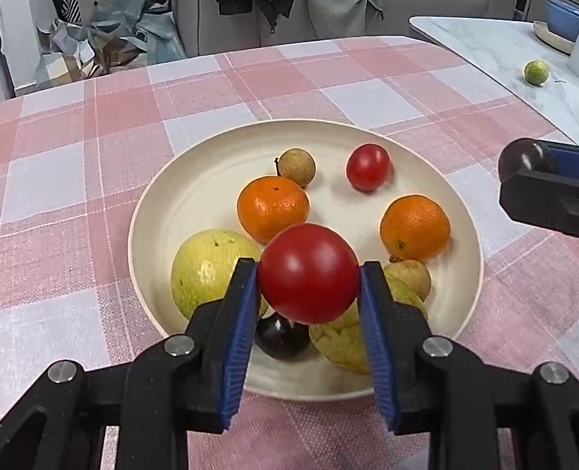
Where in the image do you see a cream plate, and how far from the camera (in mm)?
[191, 203], 242 mm

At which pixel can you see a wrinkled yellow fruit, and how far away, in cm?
[345, 338], 15.5 cm

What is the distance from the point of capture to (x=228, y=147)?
0.262m

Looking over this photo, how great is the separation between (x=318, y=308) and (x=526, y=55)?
0.903 m

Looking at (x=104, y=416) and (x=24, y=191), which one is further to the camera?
(x=24, y=191)

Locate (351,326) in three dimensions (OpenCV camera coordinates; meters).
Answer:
(0.024, 0.037, 0.154)

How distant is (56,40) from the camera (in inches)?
39.28

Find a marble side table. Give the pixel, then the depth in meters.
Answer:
(499,56), 0.674 meters

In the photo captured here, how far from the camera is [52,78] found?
955 millimetres

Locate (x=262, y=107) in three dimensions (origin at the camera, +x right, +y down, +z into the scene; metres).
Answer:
(-0.024, -0.111, 0.332)

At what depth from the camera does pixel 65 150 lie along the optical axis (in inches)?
11.15

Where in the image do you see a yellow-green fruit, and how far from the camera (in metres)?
(211, 264), 0.165 metres

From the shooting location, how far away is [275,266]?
0.113m

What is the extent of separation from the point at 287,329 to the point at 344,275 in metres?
0.071

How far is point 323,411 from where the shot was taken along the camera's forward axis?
0.565ft

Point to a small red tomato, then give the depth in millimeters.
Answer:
(369, 166), 247 millimeters

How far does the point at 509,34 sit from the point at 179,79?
87.9 centimetres

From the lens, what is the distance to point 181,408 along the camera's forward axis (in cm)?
7.2

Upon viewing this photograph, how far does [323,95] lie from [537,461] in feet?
1.133

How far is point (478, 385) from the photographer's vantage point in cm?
6.8

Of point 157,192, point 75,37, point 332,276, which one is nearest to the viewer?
point 332,276

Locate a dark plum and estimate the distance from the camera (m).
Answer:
(282, 336), 0.173 m

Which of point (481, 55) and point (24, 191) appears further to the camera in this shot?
point (481, 55)
